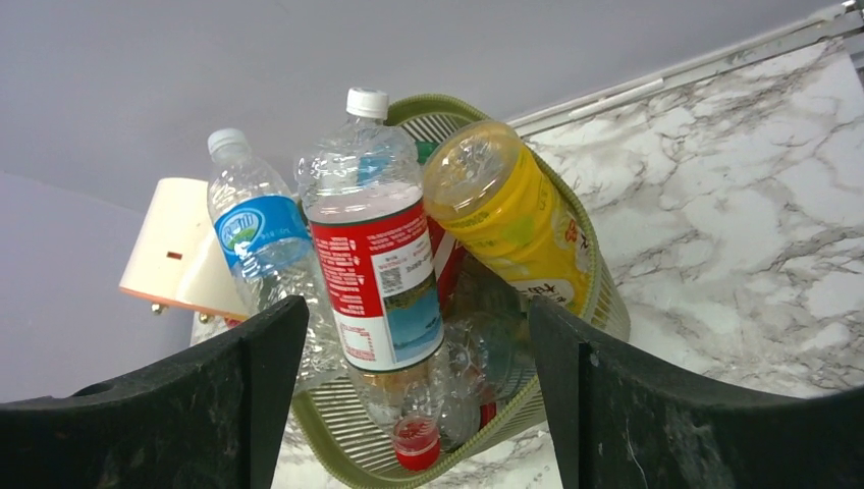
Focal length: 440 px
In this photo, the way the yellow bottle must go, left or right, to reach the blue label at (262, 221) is left.
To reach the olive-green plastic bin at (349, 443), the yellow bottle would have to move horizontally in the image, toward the left.
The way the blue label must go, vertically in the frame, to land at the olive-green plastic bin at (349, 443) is down.
